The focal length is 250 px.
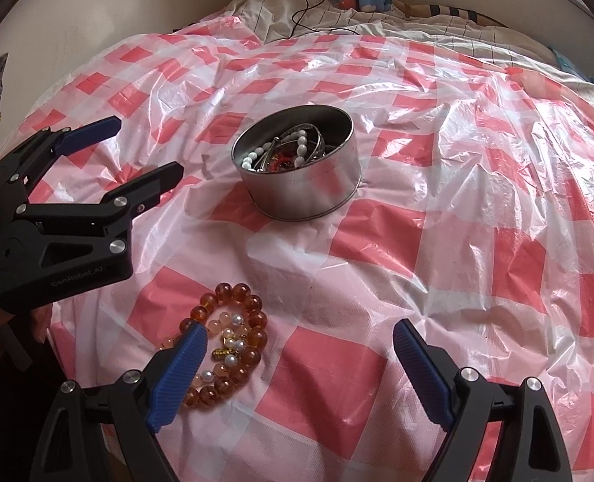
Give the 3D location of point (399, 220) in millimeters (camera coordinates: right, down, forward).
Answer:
(67, -14, 158)

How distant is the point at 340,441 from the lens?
0.083 m

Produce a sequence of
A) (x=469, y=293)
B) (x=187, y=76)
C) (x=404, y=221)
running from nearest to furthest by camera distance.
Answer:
(x=469, y=293) → (x=404, y=221) → (x=187, y=76)

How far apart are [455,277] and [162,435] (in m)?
0.199

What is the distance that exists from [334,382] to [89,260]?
117mm

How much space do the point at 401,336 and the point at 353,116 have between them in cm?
22.9

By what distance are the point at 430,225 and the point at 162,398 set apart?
0.168 metres

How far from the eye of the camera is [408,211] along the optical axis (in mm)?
160

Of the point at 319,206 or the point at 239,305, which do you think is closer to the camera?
the point at 239,305

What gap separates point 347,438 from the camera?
0.083 m

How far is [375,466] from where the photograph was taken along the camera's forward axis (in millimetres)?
71

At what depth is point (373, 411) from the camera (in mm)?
88

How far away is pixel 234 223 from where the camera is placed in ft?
0.632

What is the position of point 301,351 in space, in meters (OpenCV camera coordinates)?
(0.002, 0.056, 0.120)

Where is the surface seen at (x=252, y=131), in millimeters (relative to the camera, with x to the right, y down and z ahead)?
(-39, -97, 206)

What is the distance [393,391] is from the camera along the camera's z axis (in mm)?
94

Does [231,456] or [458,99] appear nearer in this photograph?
[231,456]

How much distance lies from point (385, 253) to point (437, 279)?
0.120 ft

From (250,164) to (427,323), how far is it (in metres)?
0.177

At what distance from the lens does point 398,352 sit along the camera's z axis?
3.86 inches

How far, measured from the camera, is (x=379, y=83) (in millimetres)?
296

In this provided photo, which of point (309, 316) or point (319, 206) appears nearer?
point (309, 316)

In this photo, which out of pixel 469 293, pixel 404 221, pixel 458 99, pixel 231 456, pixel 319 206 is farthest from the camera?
pixel 458 99
